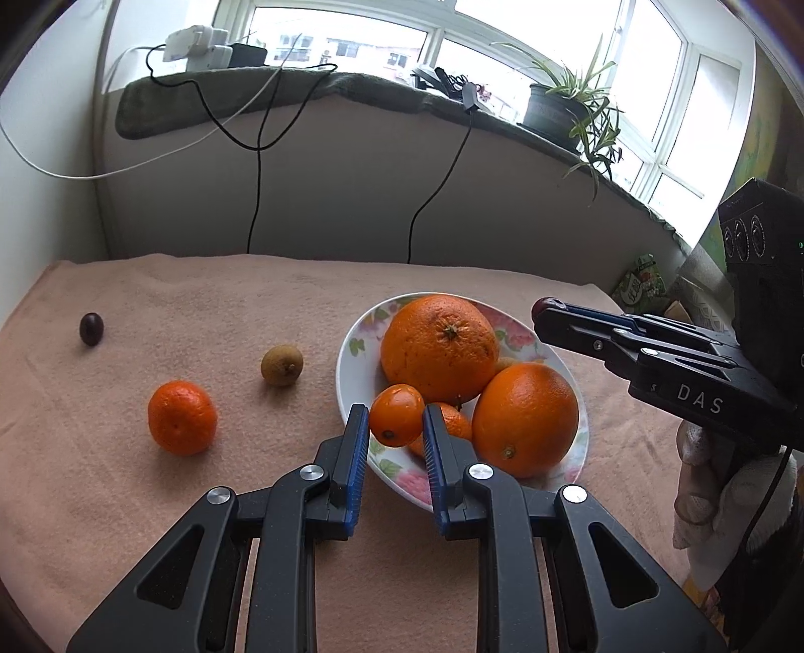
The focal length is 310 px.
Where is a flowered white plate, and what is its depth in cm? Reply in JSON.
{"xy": [352, 347], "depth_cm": 18.6}
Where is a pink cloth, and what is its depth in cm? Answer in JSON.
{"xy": [201, 302], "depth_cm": 21.5}
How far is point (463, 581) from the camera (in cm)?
12.1
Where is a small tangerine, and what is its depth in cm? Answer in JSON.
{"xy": [396, 415], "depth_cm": 11.6}
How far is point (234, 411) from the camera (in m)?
0.164
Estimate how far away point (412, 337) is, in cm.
17.2
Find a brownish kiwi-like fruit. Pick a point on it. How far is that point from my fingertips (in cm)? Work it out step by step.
Where the fingertips would meet: pixel (395, 414), depth: about 13.1 cm
Brownish kiwi-like fruit: pixel (282, 364), depth: about 17.5 cm
Ahead = object depth - fingertip depth = 17.5 - 13.1 = 4.4 cm
Right of the fingertips: about -6.8 cm
Down from the fingertips: about -1.6 cm
Straight-line distance = sqrt(ahead^2 + right^2 + down^2) = sqrt(4.4^2 + (-6.8)^2 + (-1.6)^2) = 8.3 cm
